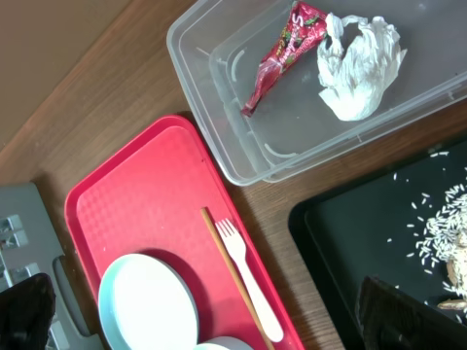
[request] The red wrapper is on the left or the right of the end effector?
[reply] Should be right.
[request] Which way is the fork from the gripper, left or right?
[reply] Looks like right.
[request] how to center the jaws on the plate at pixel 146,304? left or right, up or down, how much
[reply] You'd go 92 millimetres left and 311 millimetres down.
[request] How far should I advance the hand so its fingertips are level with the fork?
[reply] 267 millimetres forward.
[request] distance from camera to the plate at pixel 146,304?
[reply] I'd estimate 483 millimetres.
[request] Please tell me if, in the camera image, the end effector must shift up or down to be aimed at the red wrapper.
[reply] Direction: up.
